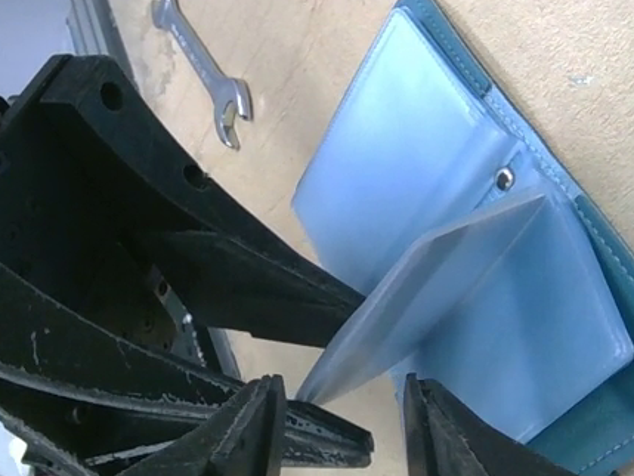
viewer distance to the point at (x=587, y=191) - 16.2cm
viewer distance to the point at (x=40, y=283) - 17.1cm
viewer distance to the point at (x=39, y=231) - 17.0cm
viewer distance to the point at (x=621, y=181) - 15.3cm
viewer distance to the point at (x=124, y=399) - 15.6cm
